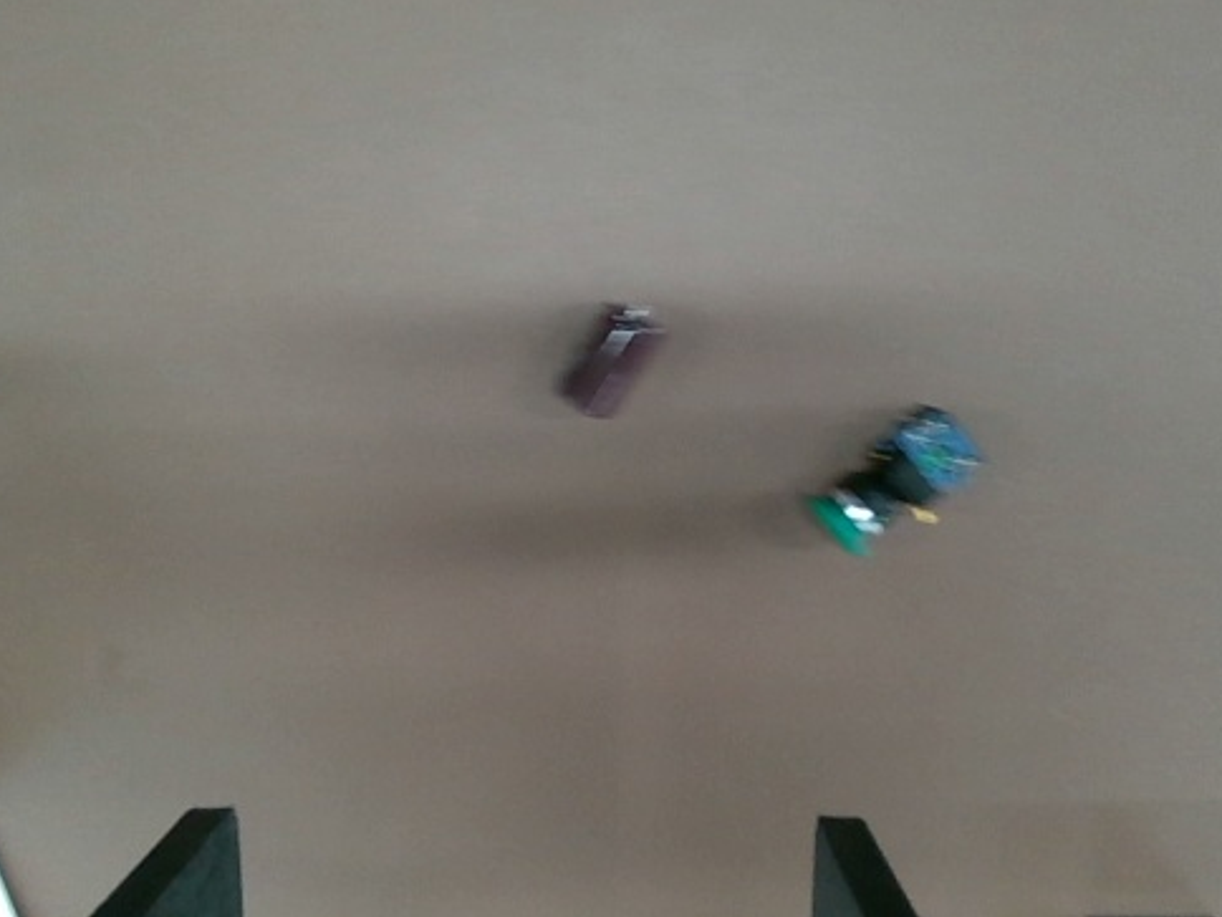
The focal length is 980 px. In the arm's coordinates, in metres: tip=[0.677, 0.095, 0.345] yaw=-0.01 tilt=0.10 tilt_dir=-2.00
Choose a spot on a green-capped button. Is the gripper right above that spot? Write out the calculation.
Green-capped button: at (887, 483)
Where the gripper would land: (598, 458)
Gap right in the image ~ 0.141 m
Gap up in the image ~ -0.011 m
Image right, in the arm's axes = (cos(yaw), sin(yaw)) = (cos(-0.01), sin(-0.01)) = (1.000, -0.010)
Image up, in the arm's axes = (-sin(yaw), cos(yaw)) = (0.010, 1.000)
Move = gap right * image right + gap up * image up = 0.141 * (1.000, -0.010) + (-0.011) * (0.010, 1.000) = (0.141, -0.012) m
Target = tip + move = (0.677, 0.095) + (0.141, -0.012) = (0.818, 0.083) m
Length of the move = sqrt(0.141**2 + (-0.012)**2) = 0.142 m
Lined up (within 0.02 m)? 0.142 >= 0.02, so no
